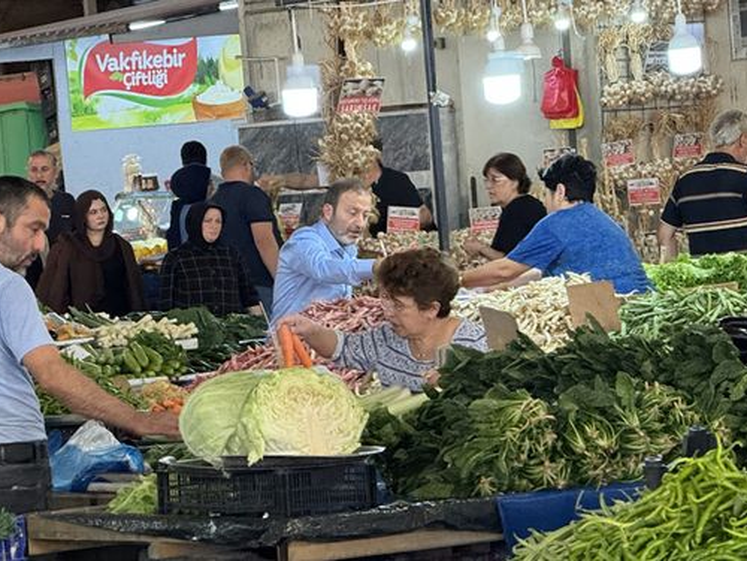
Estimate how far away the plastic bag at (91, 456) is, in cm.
725.4
